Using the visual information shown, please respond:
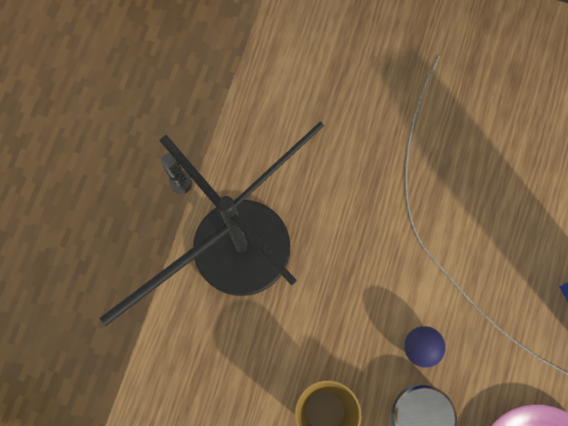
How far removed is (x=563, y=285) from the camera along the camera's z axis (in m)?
0.959

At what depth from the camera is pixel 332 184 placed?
3.328 ft

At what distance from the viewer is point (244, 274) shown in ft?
3.177

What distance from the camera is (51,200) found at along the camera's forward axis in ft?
6.114

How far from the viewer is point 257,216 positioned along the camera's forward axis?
989 millimetres

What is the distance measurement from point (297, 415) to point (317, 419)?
0.270 ft

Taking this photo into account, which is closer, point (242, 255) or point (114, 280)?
point (242, 255)

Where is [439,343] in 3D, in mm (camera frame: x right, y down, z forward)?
(211, 176, 906)

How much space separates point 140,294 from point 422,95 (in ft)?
1.789

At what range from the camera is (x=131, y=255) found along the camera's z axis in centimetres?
182.4

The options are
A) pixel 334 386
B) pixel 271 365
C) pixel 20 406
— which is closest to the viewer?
pixel 334 386

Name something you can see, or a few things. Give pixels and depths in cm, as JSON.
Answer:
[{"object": "ball", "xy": [424, 346], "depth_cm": 90.0}]

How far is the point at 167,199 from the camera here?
1.861 metres

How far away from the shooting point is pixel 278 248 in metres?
0.977

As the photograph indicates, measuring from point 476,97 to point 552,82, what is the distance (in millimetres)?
124

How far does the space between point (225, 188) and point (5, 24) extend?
1.336 meters

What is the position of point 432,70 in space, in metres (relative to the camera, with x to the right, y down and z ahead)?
(0.234, -0.224, 1.054)

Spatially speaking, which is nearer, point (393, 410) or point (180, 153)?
point (180, 153)
